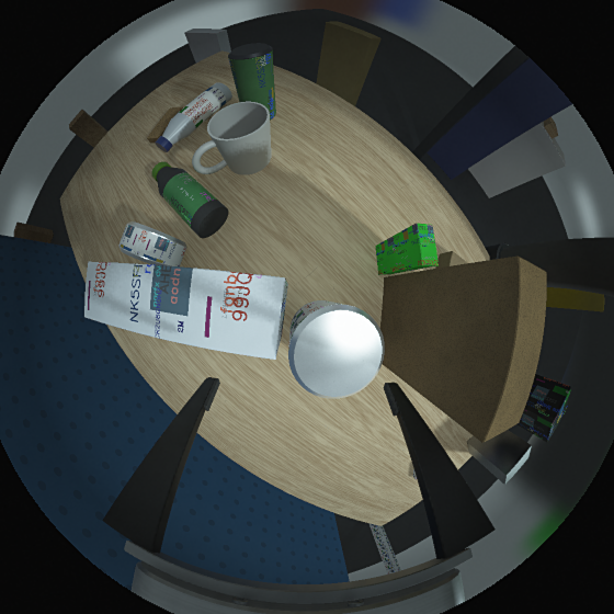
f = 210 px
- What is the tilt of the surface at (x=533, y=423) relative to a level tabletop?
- 90°
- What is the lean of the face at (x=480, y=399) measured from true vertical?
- 0°
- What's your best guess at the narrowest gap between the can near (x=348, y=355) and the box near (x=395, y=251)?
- 66 mm
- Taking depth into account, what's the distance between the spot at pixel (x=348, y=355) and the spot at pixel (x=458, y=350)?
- 82 mm
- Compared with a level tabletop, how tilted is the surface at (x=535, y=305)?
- 0°
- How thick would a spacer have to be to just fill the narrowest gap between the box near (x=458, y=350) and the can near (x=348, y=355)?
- 42 mm
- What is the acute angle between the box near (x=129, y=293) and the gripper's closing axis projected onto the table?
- 6°
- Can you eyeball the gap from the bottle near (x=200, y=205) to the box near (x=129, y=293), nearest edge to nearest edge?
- 43 mm
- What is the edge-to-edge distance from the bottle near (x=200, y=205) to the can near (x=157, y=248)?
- 17 mm
